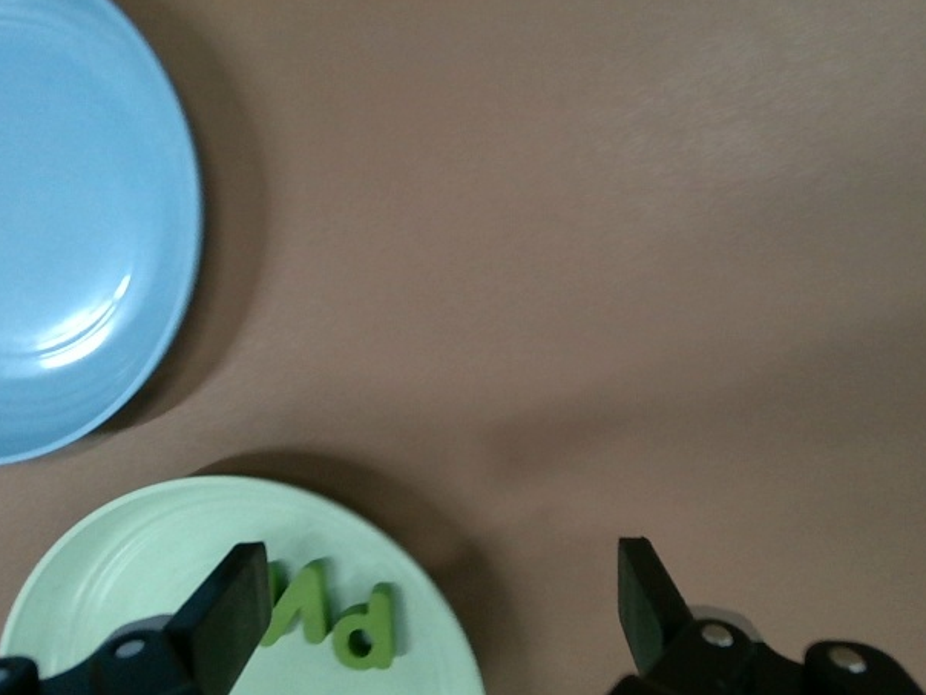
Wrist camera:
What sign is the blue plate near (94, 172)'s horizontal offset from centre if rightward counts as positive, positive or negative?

negative

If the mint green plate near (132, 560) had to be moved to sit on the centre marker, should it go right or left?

right

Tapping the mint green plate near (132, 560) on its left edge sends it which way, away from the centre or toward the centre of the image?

toward the centre

